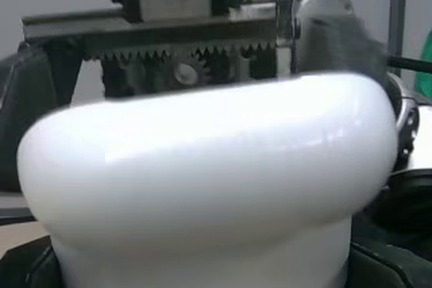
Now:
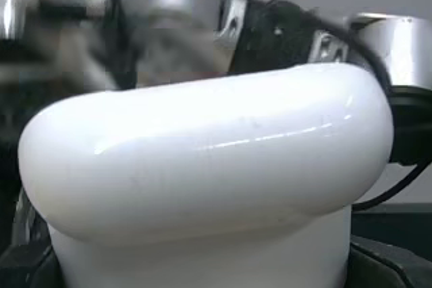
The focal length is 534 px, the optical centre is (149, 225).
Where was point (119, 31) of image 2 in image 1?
moved
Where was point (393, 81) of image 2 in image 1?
hidden
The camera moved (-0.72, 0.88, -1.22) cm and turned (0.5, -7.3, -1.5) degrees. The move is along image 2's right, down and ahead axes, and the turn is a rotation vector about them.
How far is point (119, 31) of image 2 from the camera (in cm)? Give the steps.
In image 1: it moved, so can't triangulate
Depth ≈ 25.4 cm
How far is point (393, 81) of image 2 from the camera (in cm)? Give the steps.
In image 1: hidden, so can't triangulate
Depth ≈ 30.7 cm
